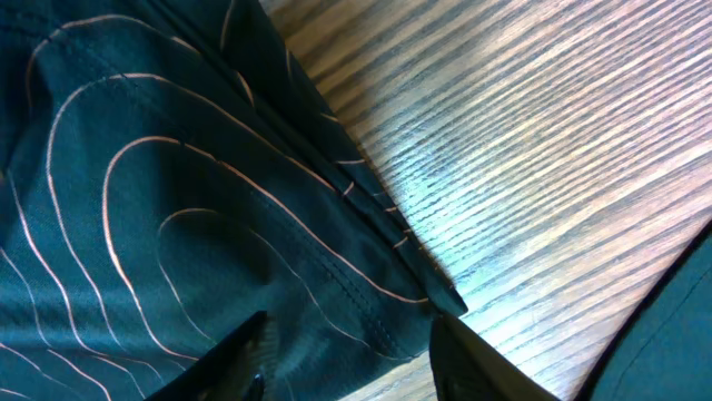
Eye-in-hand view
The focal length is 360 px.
Let me know the depth of the surface at (576,60). Answer: 3.5 inches.
Depth check: is the surface at (108,145) in front of the surface at (599,257) from the camera's point of view? Reply YES or NO. Answer: YES
Tell me the distance between the camera and the surface at (293,206). Answer: 3.8 inches, roughly.
Along the viewing direction, how far away is the surface at (85,91)? Answer: 3.1 inches or so.
